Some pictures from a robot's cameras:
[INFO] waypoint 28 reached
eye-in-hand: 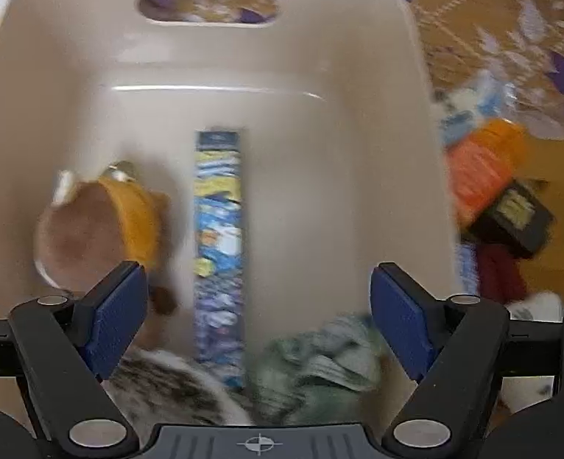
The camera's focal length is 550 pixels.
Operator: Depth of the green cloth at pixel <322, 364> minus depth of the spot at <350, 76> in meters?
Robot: around -0.06 m
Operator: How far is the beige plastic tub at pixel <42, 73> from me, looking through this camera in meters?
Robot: around 0.28 m
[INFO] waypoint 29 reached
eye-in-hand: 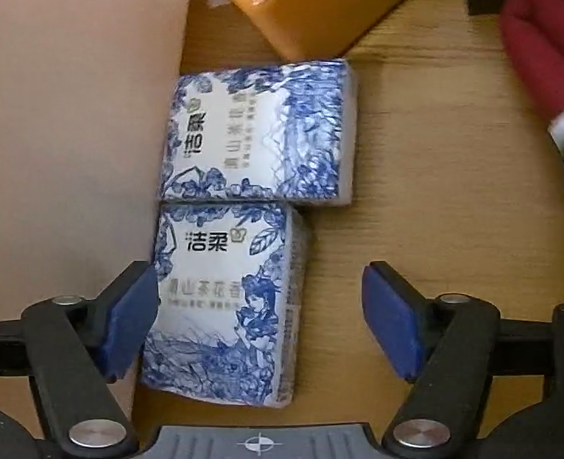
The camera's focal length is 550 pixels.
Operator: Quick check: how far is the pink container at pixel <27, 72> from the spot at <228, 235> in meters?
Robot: around 0.08 m
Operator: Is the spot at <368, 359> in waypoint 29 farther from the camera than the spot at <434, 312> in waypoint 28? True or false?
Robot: true
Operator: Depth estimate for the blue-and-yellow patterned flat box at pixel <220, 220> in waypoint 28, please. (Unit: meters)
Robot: around 0.31 m
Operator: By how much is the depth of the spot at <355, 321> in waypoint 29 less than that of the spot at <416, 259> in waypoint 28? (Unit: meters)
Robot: 0.07 m
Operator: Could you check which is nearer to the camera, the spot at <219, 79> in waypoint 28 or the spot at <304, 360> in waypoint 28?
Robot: the spot at <304, 360> in waypoint 28
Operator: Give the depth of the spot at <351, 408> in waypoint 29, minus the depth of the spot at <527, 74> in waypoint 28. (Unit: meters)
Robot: -0.22 m
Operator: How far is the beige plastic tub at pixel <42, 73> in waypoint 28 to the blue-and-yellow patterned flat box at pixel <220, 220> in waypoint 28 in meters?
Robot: around 0.13 m
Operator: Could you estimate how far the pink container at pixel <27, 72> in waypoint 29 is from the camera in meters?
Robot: around 0.14 m
